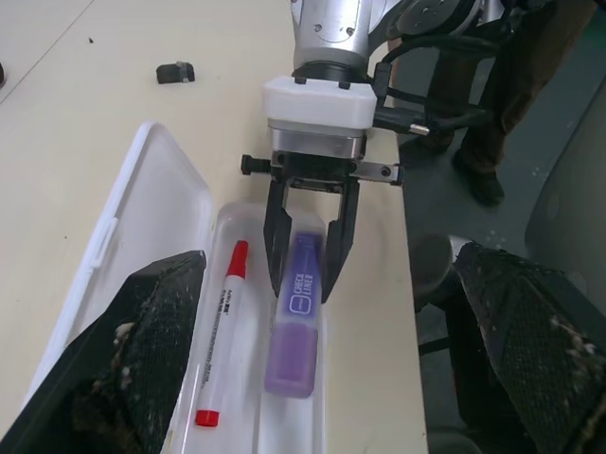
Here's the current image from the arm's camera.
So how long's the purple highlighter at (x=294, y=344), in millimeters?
approx. 106 mm
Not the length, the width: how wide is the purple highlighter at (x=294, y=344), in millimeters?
approx. 27 mm
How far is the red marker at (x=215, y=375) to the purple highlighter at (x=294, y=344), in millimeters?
approx. 53 mm
